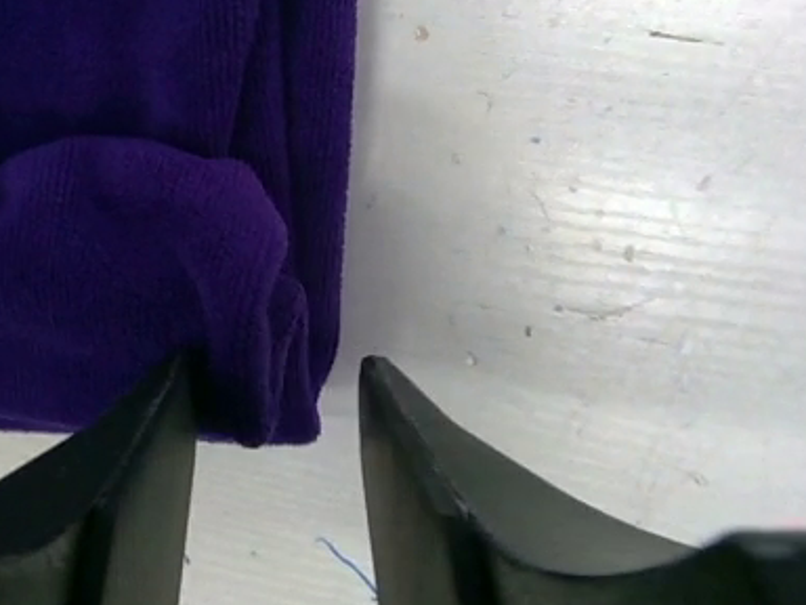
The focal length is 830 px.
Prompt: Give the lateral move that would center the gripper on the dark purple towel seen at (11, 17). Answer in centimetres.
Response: left 5.2 cm

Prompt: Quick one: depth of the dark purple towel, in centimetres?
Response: 16.0 cm

